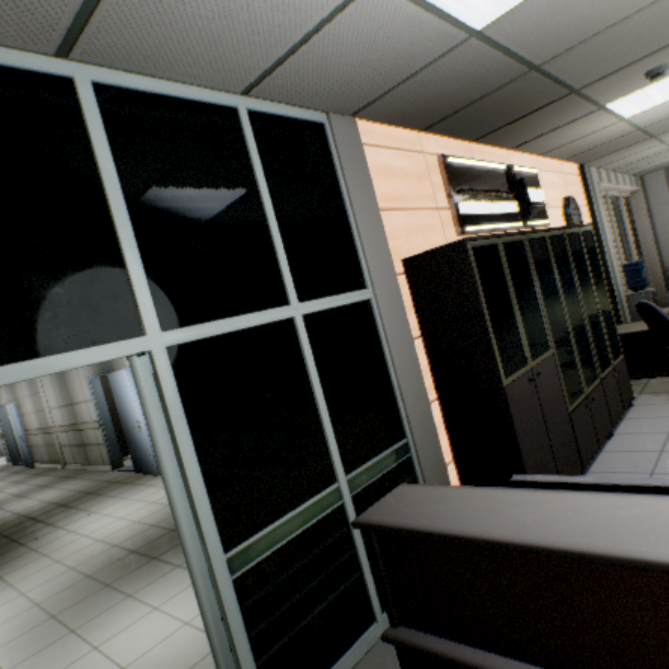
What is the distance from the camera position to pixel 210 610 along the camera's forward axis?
6.95ft

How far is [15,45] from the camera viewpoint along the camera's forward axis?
6.23 feet

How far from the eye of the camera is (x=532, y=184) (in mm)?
6081

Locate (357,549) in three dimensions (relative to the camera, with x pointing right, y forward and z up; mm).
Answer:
(134, 2863, -1289)

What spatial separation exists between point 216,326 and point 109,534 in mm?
5043

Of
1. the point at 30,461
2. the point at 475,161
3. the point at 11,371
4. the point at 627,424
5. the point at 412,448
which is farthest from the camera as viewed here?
the point at 30,461

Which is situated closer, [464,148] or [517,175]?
[464,148]

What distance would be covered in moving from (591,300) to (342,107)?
139 inches

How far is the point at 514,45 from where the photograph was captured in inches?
125

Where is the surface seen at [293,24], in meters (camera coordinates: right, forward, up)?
(-0.20, 2.29, 1.45)

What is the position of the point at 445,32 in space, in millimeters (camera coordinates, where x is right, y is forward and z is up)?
(609, 2761, 1678)

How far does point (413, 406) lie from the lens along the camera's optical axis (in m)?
3.48

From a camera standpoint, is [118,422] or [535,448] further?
[118,422]

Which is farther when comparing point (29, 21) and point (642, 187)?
point (642, 187)

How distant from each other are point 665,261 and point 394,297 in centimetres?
1107

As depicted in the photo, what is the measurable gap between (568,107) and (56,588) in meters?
6.97

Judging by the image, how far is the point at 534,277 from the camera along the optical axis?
4169 mm

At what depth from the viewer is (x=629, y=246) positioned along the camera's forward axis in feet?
34.8

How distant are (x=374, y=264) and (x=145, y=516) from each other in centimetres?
510

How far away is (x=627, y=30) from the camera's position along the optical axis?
344cm

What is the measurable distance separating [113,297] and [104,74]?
1049 mm

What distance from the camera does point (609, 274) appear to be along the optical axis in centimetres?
812

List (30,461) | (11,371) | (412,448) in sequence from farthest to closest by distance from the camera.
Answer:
(30,461) > (412,448) > (11,371)
